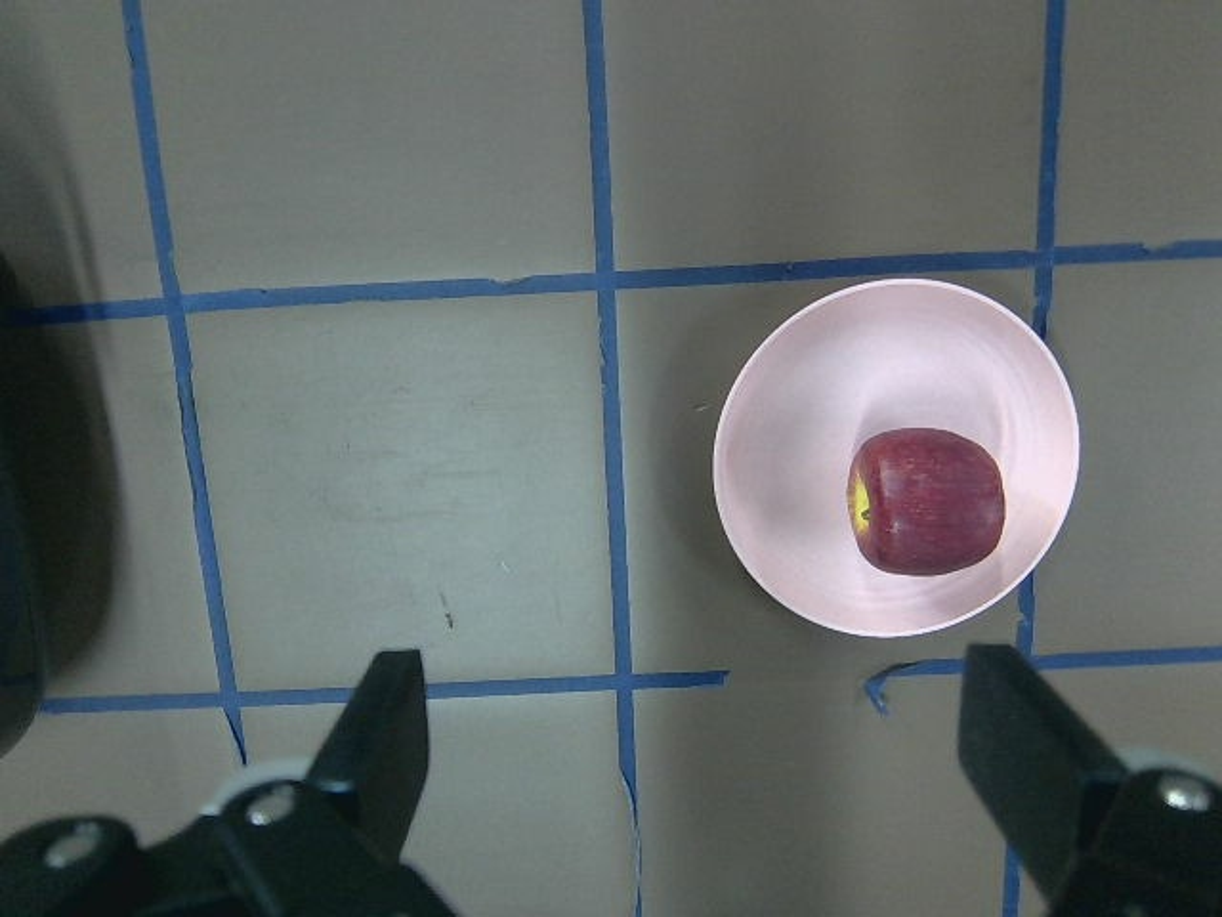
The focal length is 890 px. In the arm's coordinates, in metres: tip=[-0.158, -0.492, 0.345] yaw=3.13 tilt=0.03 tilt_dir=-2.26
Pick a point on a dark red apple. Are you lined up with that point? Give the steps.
Dark red apple: at (927, 497)
Going straight down, the gripper lands at: (650, 409)
Gap right in the picture ≈ 0.132 m
Gap up in the picture ≈ -0.034 m
Picture right, in the arm's axes = (cos(yaw), sin(yaw)) = (cos(3.13), sin(3.13)) = (-1.000, 0.012)
Picture up, in the arm's axes = (-sin(yaw), cos(yaw)) = (-0.012, -1.000)
Move = gap right * picture right + gap up * picture up = 0.132 * (-1.000, 0.012) + (-0.034) * (-0.012, -1.000) = (-0.132, 0.036) m
Target = tip + move = (-0.158, -0.492) + (-0.132, 0.036) = (-0.290, -0.456) m
Distance to move = sqrt((-0.132)^2 + 0.036^2) = 0.137 m
Lined up (within 0.02 m)? 0.137 >= 0.02, so no
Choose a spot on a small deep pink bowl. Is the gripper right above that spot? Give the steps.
Small deep pink bowl: at (884, 354)
Going straight down, the gripper lands at: (650, 409)
Gap right in the picture ≈ 0.130 m
Gap up in the picture ≈ 0.030 m
Picture right, in the arm's axes = (cos(yaw), sin(yaw)) = (cos(3.13), sin(3.13)) = (-1.000, 0.012)
Picture up, in the arm's axes = (-sin(yaw), cos(yaw)) = (-0.012, -1.000)
Move = gap right * picture right + gap up * picture up = 0.130 * (-1.000, 0.012) + 0.030 * (-0.012, -1.000) = (-0.130, -0.028) m
Target = tip + move = (-0.158, -0.492) + (-0.130, -0.028) = (-0.288, -0.520) m
Distance to move = sqrt((-0.130)^2 + (-0.028)^2) = 0.133 m
Lined up (within 0.02 m)? 0.133 >= 0.02, so no
